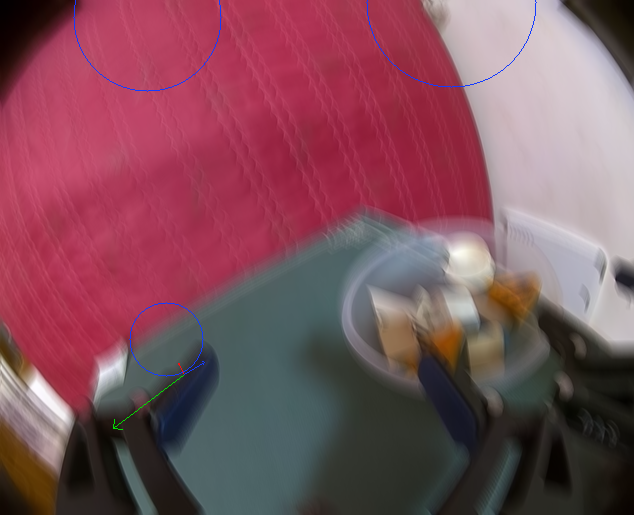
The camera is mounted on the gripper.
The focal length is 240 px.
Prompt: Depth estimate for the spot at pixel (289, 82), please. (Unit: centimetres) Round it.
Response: About 37 centimetres.

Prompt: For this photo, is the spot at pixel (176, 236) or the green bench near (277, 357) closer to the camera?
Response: The green bench near (277, 357).

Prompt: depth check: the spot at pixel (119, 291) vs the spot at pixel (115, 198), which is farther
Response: The spot at pixel (119, 291).

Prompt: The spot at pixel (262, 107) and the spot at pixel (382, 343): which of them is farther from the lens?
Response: The spot at pixel (262, 107).

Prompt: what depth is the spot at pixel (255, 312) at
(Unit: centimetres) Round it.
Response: About 36 centimetres.

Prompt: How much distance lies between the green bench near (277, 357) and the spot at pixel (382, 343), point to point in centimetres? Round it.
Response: About 13 centimetres.

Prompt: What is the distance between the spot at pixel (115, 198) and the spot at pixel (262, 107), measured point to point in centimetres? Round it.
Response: About 35 centimetres.

